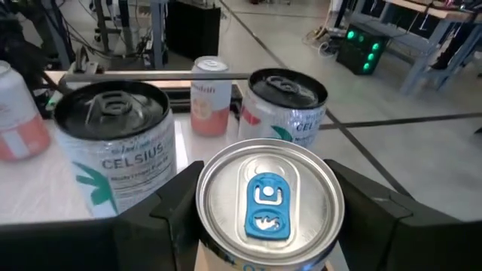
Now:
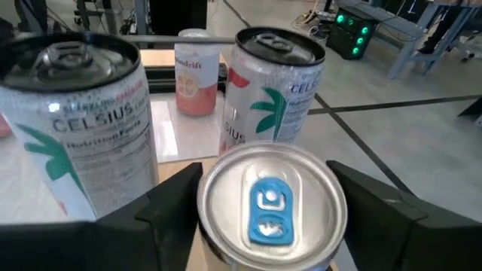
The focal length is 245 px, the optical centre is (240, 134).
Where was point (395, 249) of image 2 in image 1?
on the gripper
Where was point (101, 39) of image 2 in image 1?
[137, 86]
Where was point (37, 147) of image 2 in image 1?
[86, 180]
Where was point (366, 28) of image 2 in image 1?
[377, 45]
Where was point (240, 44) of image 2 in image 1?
[252, 87]
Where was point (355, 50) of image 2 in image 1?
[366, 65]
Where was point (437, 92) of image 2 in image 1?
[451, 108]
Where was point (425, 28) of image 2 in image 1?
[438, 44]
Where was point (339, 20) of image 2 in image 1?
[349, 36]
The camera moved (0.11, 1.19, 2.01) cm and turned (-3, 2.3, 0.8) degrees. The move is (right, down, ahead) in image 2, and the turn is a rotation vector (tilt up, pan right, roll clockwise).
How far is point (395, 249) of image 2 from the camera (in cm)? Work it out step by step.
Match in image 1: it moves with the camera, so can't triangulate
Depth by eye ≈ 6.5 cm
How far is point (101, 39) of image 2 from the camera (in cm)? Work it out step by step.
Match in image 1: (137, 86)
Lens distortion: small
With the camera's turn undone = (137, 86) rotated by (3, -2.3, -0.8) degrees = (123, 73)
Disparity in y = 73 − 39 = 34 px
Pixels from centre = 73 − 134 = -61 px
Depth = (focal length × move down − pixels from centre × move ahead) ÷ disparity = (245 × 1.19 − (-61) × 2.01) ÷ 34 = (291.55 − (-122.61)) ÷ 34 = 414.16 ÷ 34 = 12.2 cm
